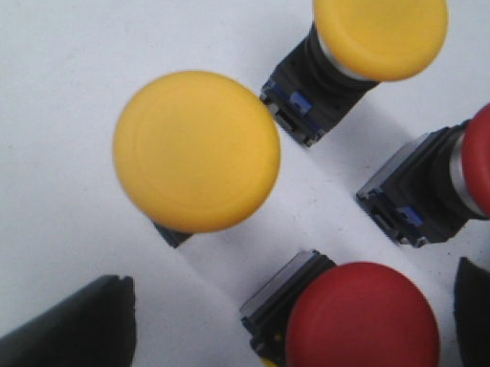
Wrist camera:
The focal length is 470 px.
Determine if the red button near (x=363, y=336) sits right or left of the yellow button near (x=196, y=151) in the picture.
right
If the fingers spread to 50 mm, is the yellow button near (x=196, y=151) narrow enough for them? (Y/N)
Y
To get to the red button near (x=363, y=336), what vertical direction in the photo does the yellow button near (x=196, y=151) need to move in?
down
